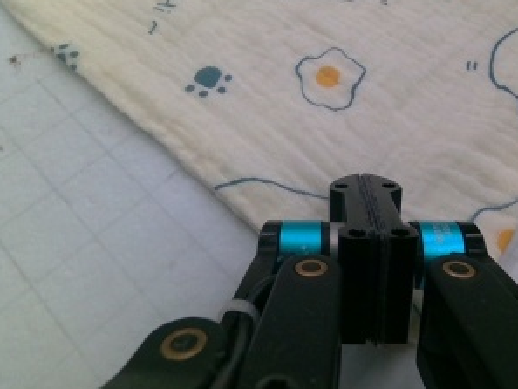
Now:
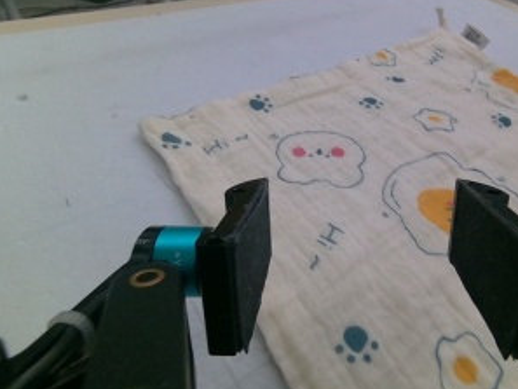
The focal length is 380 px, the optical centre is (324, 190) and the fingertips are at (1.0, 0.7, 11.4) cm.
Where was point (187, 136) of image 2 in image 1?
out of view
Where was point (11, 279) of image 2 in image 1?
out of view
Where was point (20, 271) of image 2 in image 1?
out of view
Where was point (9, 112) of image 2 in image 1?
out of view
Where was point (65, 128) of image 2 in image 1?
out of view
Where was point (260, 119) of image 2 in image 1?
out of view
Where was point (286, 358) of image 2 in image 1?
[130, 103]
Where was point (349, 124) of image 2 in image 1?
out of view
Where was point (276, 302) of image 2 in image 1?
[109, 63]
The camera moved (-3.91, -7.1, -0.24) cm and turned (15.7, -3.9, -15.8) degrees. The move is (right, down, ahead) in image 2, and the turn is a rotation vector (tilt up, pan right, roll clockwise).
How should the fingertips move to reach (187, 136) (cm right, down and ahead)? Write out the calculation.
In image 1: out of view, so can't triangulate
Estimated depth ≈ 22.6 cm
Right of the camera = (x − centre x) × depth / focal length = (187 − 324) × 22.6 / 380 = -8.1 cm
Down from the camera = (y − centre y) × depth / focal length = (136 − 190) × 22.6 / 380 = -3.2 cm
Offset = (right, down, depth) − fingertips = (-8.1, -3.2, 22.6) − (1.0, 0.7, 11.4) = (-9.1, -3.9, 11.2) cm
Between the fingers? no
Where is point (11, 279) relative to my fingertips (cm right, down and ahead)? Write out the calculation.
In image 1: out of view, so can't triangulate
Estimated depth ≈ 15.1 cm
Right of the camera ≈ -12.6 cm
Down from the camera ≈ 3.6 cm
Offset = (right, down, depth) − fingertips = (-12.6, 3.6, 15.1) − (1.0, 0.7, 11.4) = (-13.6, 2.9, 3.7) cm
Between the fingers? no
